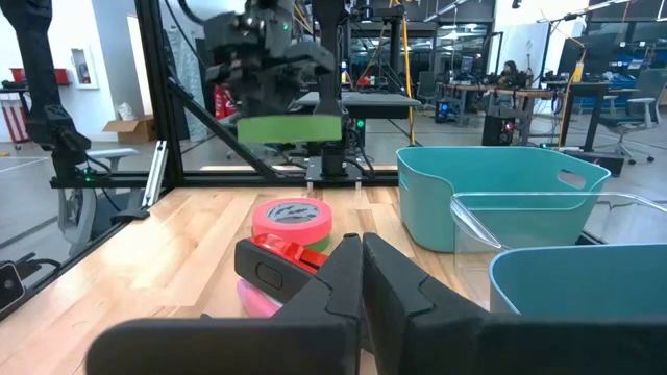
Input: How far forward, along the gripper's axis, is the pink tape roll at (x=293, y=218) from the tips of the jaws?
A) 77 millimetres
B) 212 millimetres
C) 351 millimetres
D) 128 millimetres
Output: C
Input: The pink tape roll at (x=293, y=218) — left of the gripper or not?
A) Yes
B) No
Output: A
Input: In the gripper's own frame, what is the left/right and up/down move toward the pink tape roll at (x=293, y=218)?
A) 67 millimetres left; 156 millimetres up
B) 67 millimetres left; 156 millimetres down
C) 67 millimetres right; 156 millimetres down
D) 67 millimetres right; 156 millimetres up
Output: B
